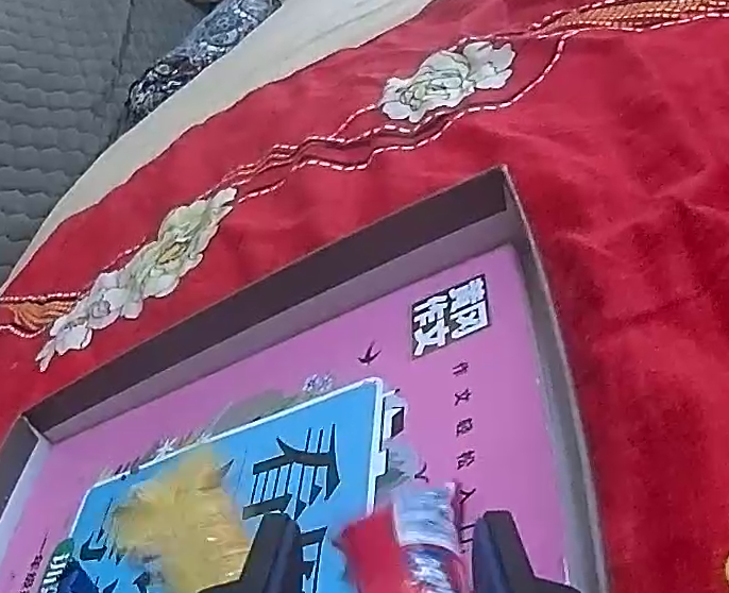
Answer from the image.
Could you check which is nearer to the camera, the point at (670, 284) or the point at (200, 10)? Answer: point at (670, 284)
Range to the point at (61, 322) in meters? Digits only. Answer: 0.506
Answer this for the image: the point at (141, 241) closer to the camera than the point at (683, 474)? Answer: no
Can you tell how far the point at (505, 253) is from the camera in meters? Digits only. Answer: 0.246
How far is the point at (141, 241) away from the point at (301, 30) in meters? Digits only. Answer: 0.523
